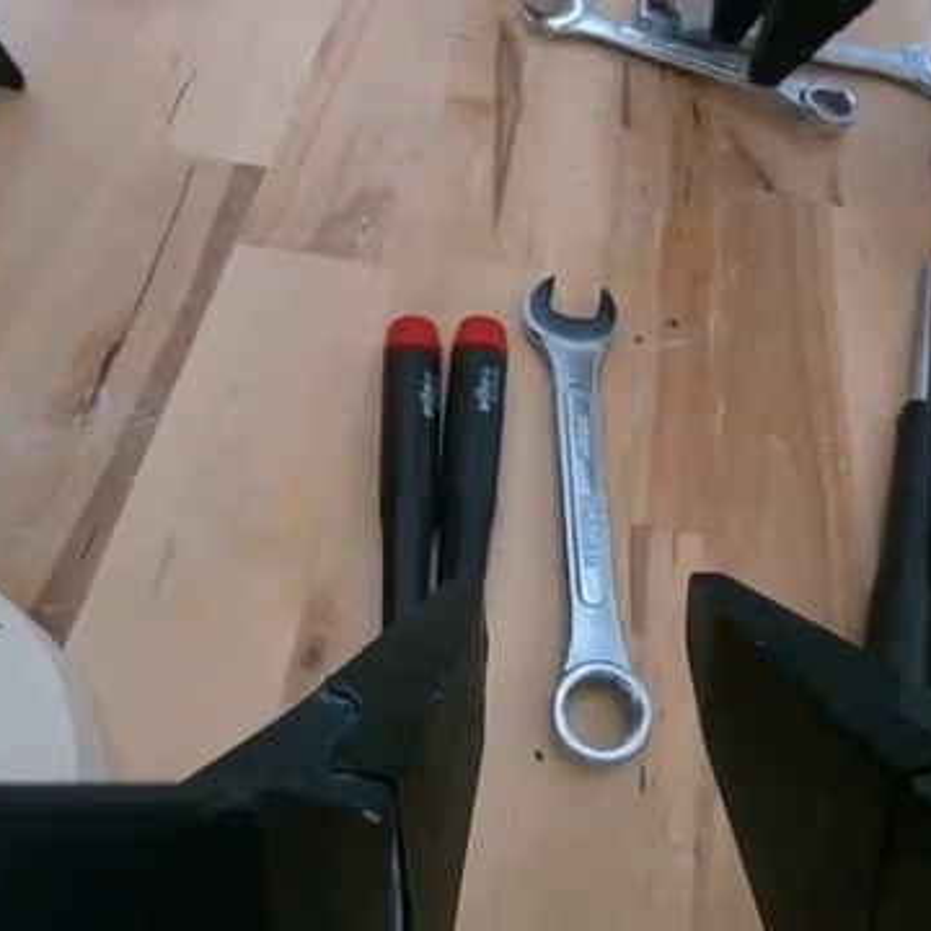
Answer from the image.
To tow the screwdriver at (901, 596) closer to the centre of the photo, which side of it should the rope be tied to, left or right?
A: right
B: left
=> B
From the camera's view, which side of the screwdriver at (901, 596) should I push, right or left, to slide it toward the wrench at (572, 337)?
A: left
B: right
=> B
